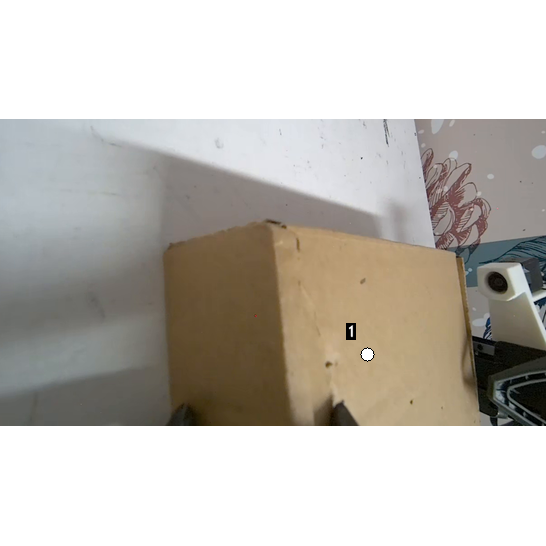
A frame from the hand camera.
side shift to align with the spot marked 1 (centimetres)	right 4.4
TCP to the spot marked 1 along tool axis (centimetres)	2.8
